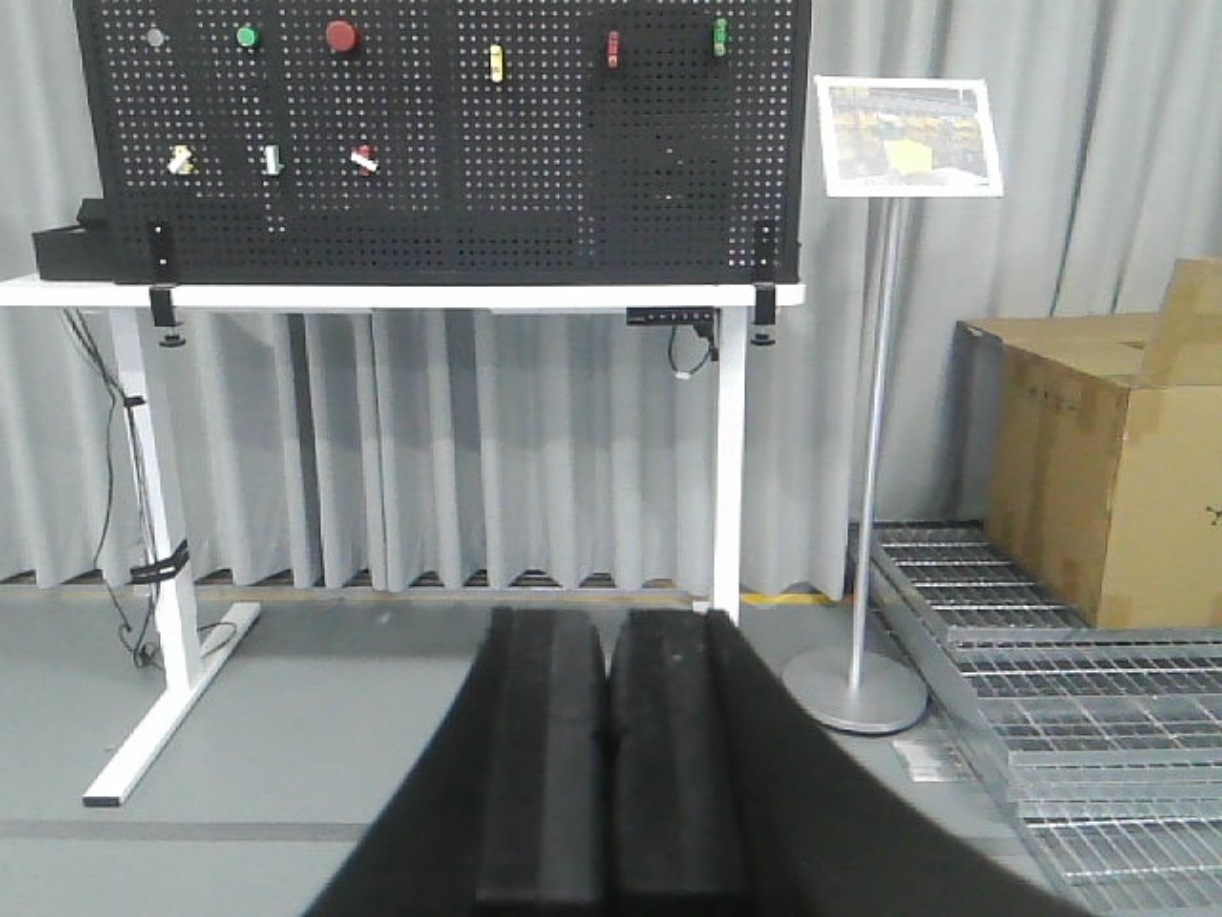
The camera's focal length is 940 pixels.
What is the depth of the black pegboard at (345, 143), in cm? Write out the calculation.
Real size ≈ 98.1 cm
Endpoints: (96, 143), (800, 143)
Apparent size = 800 − 96 = 704 px
Distance from the camera = focal length × real size / apparent size = 940 × 98.1 / 704 = 131.0 cm
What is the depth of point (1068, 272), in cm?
221.8
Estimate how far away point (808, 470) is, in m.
2.196
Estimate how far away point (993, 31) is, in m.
2.042
